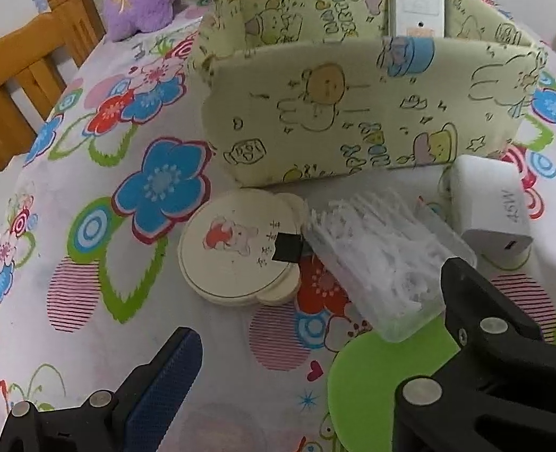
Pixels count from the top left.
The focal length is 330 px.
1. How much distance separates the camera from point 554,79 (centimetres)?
Approximately 25.2 centimetres.
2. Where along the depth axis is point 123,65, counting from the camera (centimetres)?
Approximately 36.4 centimetres.
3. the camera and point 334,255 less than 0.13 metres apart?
Nope.
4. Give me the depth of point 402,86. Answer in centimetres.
Approximately 14.1 centimetres.
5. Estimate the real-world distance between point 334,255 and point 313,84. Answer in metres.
Approximately 0.084 metres.
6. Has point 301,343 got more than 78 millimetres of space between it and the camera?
Yep.
